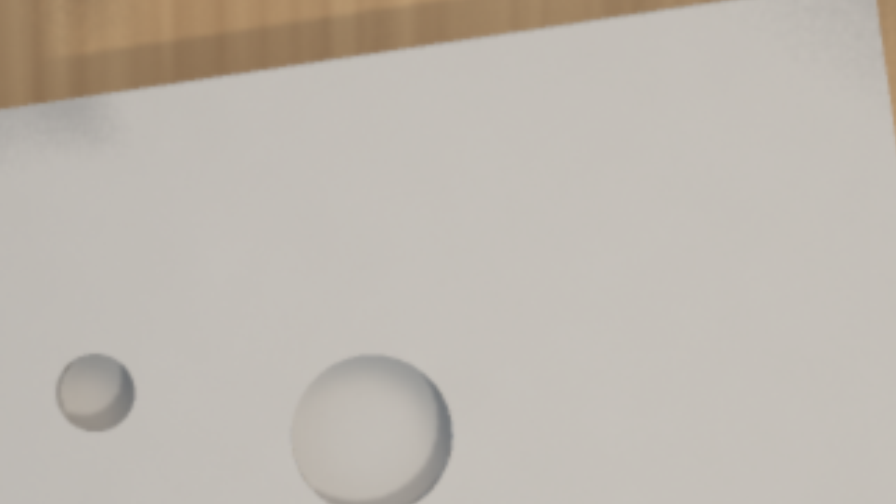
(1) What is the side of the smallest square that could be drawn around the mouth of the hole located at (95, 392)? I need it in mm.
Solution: 13
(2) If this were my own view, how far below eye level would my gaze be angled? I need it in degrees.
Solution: 85
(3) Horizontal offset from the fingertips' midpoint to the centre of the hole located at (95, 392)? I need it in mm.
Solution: 57
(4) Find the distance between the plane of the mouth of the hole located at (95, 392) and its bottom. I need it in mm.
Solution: 5
